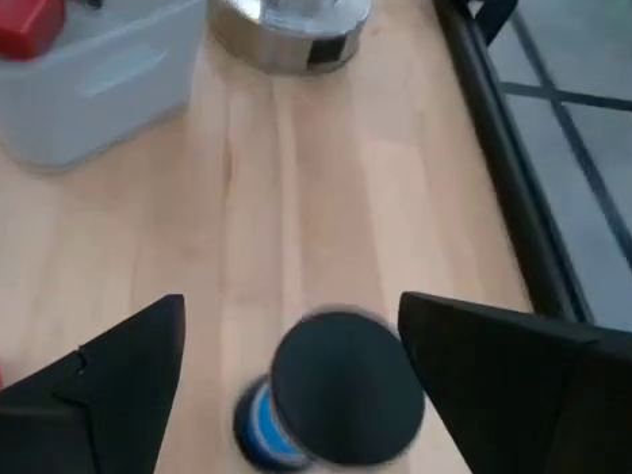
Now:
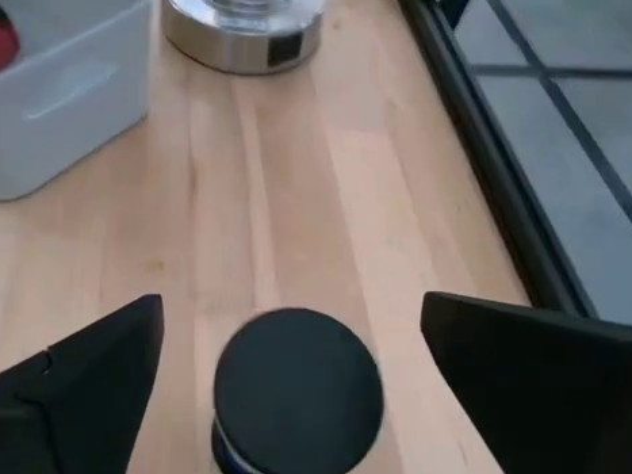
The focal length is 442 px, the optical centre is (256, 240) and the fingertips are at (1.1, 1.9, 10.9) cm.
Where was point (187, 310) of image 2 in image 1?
[216, 301]
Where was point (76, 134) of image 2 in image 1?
[122, 115]
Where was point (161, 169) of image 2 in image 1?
[199, 157]
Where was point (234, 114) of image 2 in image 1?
[272, 110]
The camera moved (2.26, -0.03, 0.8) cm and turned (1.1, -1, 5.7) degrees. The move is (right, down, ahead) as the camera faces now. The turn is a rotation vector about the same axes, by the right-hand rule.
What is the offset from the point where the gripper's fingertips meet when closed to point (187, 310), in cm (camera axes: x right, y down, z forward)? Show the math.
Same point in image 1: (216, 301)
Lens distortion: small
With the camera's turn undone = (216, 301) rotated by (-1.1, 1, -5.7) degrees = (230, 313)
Parallax in x = 230 - 187 = 43 px
Pixels from centre = 230 - 256 = -26 px
Depth = (focal length · move right - pixels from centre · move ahead) / parallax = (442 · 2.26 - (-26) · 0.8) / 43 = (998.92 - (-20.8)) / 43 = 1019.72 / 43 = 23.7 cm
Right of the camera = (x - centre x) · depth / focal length = (187 - 256) · 23.7 / 442 = -3.7 cm
Down from the camera = (y - centre y) · depth / focal length = (310 - 240) · 23.7 / 442 = 3.8 cm
Offset = (right, down, depth) - fingertips = (-3.7, 3.8, 23.7) - (1.1, 1.9, 10.9) = (-4.8, 1.9, 12.8) cm
Is that point where the fingertips would close? no
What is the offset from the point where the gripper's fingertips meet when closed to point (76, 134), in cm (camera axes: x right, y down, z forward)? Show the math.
Same point in image 1: (122, 115)
Lens distortion: small
With the camera's turn undone = (122, 115) rotated by (-1.1, 1, -5.7) degrees = (120, 138)
Parallax in x = 120 - 76 = 44 px
Pixels from centre = 120 - 256 = -136 px
Depth = (focal length · move right - pixels from centre · move ahead) / parallax = (442 · 2.26 - (-136) · 0.8) / 44 = (998.92 - (-108.8)) / 44 = 1107.72 / 44 = 25.2 cm
Right of the camera = (x - centre x) · depth / focal length = (76 - 256) · 25.2 / 442 = -10.3 cm
Down from the camera = (y - centre y) · depth / focal length = (134 - 240) · 25.2 / 442 = -6.0 cm
Offset = (right, down, depth) - fingertips = (-10.3, -6.0, 25.2) - (1.1, 1.9, 10.9) = (-11.4, -7.9, 14.3) cm
Is that point where the fingertips would close? no
